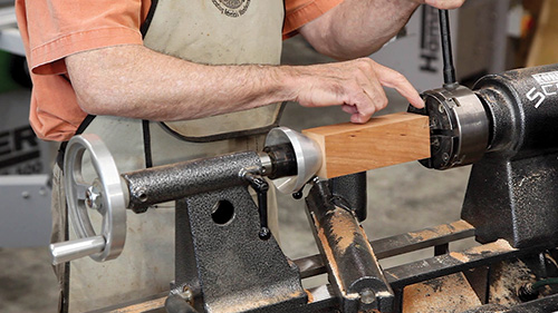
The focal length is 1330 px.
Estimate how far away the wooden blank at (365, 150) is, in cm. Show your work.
Endpoints: (309, 138), (428, 117)
True span ≈ 14.2 cm
Apparent span = √((428 - 309)² + (138 - 117)²) = 121 px
Distance from the camera = focal length × true span / apparent span = 1330 × 14.2 / 121 = 156.1 cm
